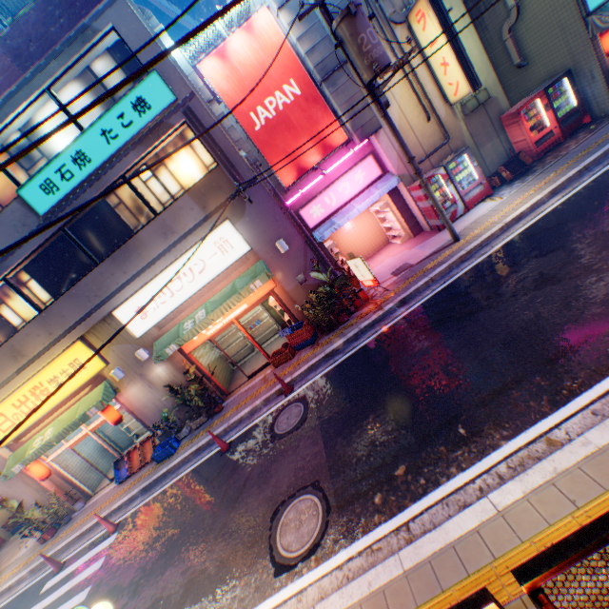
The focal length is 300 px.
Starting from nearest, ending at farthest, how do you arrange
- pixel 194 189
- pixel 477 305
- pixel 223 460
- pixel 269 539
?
pixel 269 539 → pixel 477 305 → pixel 223 460 → pixel 194 189

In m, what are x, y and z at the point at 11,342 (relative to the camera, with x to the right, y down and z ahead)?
(-10.44, 1.34, 10.86)

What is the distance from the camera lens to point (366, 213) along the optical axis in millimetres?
15000

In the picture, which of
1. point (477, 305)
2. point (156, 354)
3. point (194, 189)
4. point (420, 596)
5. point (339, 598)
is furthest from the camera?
point (156, 354)

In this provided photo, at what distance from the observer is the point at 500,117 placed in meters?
11.9

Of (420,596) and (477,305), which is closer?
(420,596)

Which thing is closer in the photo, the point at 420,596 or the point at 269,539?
the point at 420,596

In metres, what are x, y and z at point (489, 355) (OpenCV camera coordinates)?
(3.61, 0.99, 5.94)

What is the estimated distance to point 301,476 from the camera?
21.5 ft

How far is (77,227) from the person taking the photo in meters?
10.7

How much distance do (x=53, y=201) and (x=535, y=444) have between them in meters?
13.5

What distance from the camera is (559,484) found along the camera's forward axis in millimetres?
3512

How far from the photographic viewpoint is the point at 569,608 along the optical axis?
9.08 ft

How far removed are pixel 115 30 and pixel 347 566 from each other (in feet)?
46.1

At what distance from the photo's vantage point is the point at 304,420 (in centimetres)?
816

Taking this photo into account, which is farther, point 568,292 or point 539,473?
point 568,292

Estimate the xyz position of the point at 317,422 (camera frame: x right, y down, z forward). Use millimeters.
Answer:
(324, 2991, 7688)

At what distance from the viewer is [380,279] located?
1223cm

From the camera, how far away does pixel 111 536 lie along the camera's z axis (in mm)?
9758

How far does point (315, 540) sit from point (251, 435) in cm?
449

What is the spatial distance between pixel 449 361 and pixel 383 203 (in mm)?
9080

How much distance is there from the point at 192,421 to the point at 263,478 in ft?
19.0

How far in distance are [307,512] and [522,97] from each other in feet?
57.9
